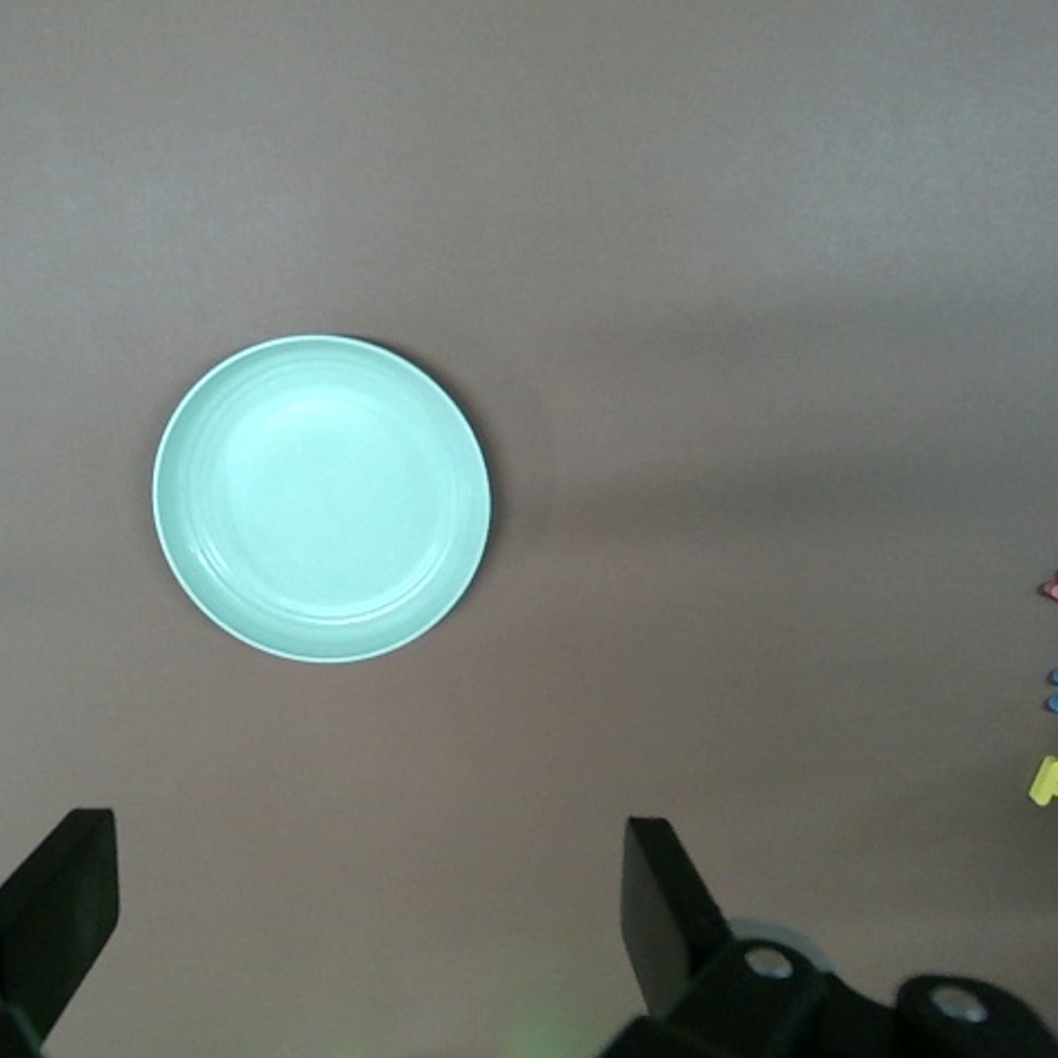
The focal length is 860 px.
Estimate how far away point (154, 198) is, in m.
0.487
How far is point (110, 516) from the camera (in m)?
0.541
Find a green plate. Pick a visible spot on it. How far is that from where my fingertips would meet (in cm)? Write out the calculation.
Where the fingertips would meet: pixel (372, 859), depth ≈ 16.4 cm
Green plate: pixel (318, 470), depth ≈ 52.4 cm
Ahead = object depth - fingertip depth = 52.4 - 16.4 = 36.0 cm
Right of the fingertips ≈ -5.5 cm
Down from the fingertips ≈ -10.1 cm
Distance = sqrt(ahead^2 + right^2 + down^2) = sqrt(36.0^2 + (-5.5)^2 + (-10.1)^2) = 37.8 cm
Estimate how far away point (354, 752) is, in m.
0.585
